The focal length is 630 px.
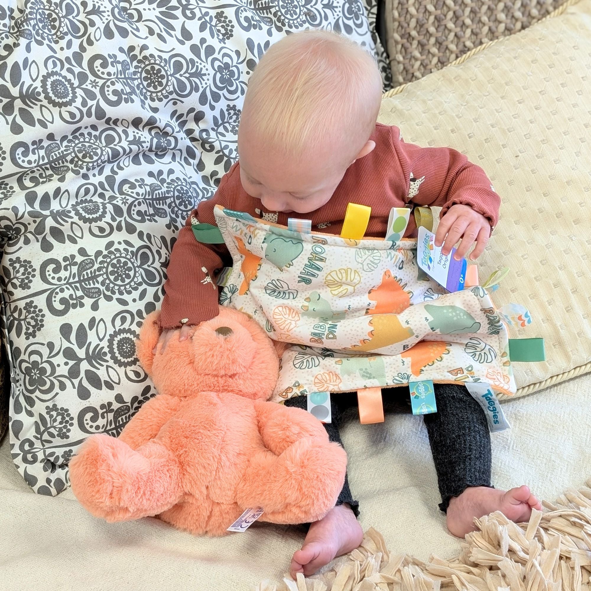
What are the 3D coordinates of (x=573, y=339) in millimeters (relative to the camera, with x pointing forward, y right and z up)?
(952, 424, -66)

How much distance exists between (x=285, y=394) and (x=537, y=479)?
0.36 metres

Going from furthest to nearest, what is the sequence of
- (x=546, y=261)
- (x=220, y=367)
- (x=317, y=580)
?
(x=546, y=261)
(x=220, y=367)
(x=317, y=580)

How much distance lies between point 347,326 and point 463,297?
6.6 inches

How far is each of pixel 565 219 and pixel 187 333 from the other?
0.63 meters

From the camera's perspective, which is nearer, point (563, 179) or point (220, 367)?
point (220, 367)

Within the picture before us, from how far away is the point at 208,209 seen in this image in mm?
928

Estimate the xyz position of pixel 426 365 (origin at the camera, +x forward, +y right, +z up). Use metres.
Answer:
(0.87, 0.18, -0.10)

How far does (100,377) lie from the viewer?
877mm

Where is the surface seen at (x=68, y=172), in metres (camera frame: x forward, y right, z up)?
(0.93, -0.34, 0.18)

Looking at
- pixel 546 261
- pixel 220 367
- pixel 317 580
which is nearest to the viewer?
pixel 317 580

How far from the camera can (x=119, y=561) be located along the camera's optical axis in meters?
0.73

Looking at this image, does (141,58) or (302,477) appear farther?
(141,58)

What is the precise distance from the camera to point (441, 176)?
3.02ft

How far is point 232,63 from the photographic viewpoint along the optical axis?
3.55 feet

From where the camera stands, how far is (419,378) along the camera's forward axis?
0.86 meters

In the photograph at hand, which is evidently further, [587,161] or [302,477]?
[587,161]

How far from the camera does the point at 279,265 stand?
34.2 inches

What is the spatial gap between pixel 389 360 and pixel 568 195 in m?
0.42

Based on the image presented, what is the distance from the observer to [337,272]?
33.8 inches

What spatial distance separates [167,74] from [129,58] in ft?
0.21

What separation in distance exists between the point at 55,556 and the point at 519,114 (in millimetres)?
977

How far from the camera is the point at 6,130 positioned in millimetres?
892
